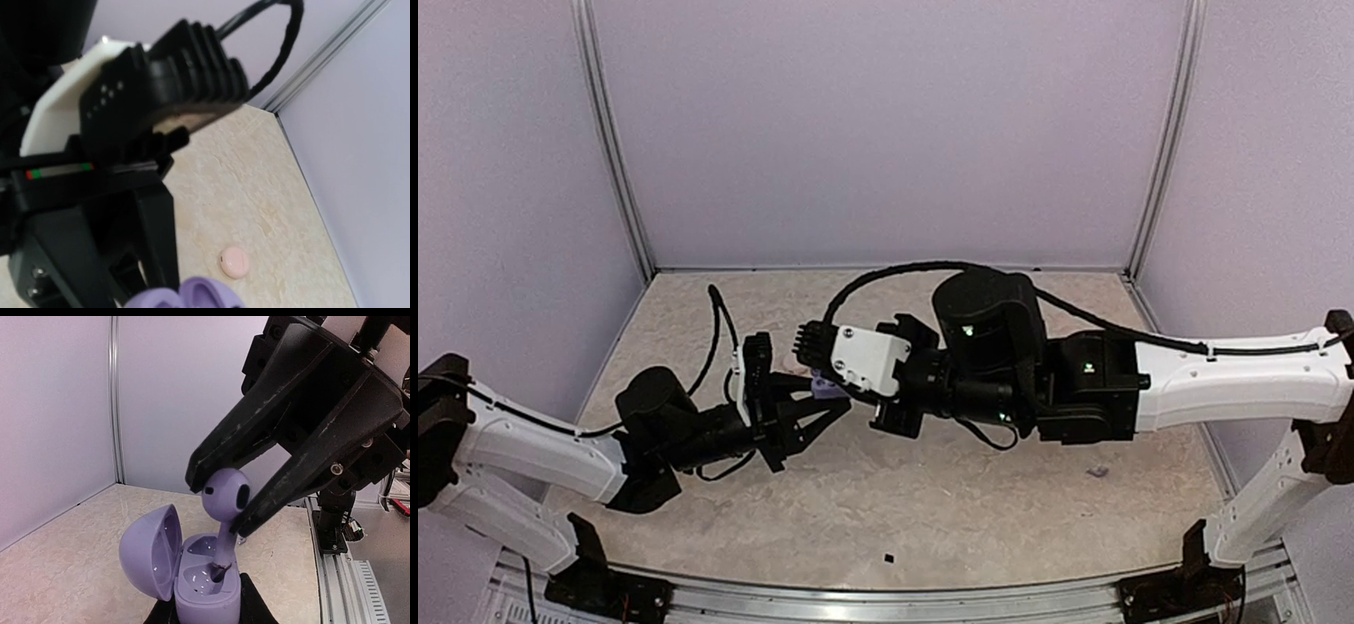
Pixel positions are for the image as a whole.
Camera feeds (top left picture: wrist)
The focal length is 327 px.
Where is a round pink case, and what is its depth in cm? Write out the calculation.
Location: (235, 262)
Endpoints: (230, 246), (238, 278)
Apparent span = sqrt((238 - 230)^2 + (278 - 246)^2) = 33 px
Physical span: about 5.0 cm
Distance from the camera = focal length * physical span / apparent span = 327 * 5.0 / 33 = 49.5 cm
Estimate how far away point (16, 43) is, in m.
0.14
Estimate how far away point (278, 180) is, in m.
0.69
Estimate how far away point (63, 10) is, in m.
0.14
